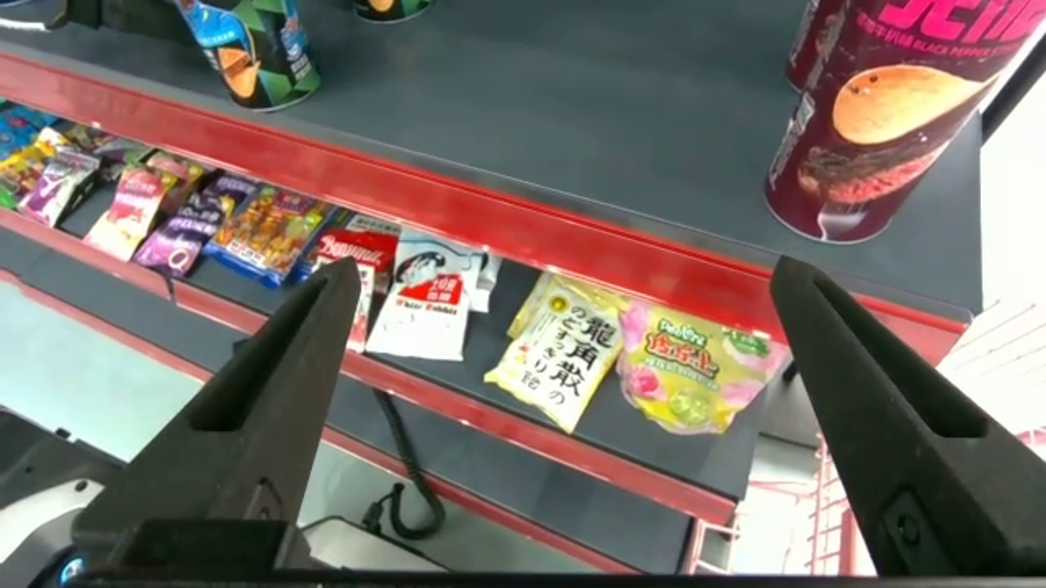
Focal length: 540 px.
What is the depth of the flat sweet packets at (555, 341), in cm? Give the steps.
Real size ≈ 12.4 cm
Opposite edges: (524, 324), (608, 372)
Apparent size = sqrt((608 - 524)^2 + (372 - 324)^2) = 97 px
Depth = focal length * real size / apparent size = 540 * 12.4 / 97 = 69.0 cm
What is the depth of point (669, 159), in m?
0.31
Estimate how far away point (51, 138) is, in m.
1.00
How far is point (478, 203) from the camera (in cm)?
31.6
